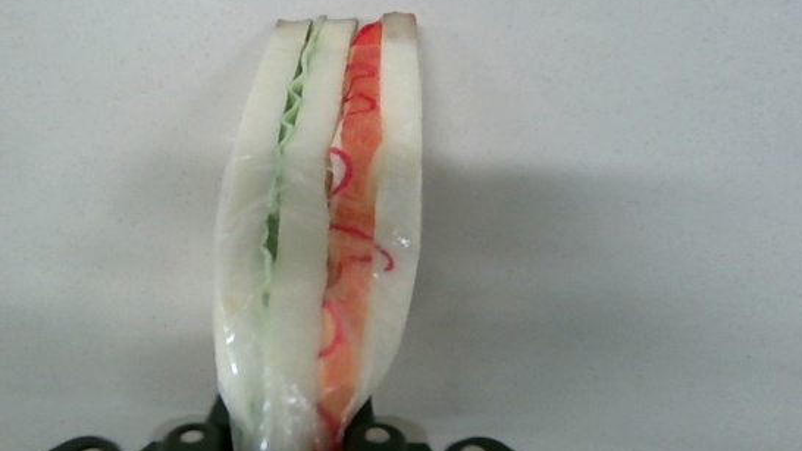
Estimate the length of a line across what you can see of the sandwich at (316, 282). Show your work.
True span ≈ 4.7 cm
Edge pixels: (215, 280), (413, 284)
Apparent span = √((413 - 215)² + (284 - 280)²) = 198 px
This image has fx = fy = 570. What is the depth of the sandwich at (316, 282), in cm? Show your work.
Distance from the camera = focal length × true span / apparent span = 570 × 4.7 / 198 = 13.5 cm
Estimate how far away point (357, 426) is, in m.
0.123
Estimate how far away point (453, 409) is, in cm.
22.7
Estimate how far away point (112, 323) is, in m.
0.215
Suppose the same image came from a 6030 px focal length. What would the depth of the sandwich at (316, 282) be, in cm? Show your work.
Distance from the camera = focal length × true span / apparent span = 6030 × 4.7 / 198 = 143.1 cm
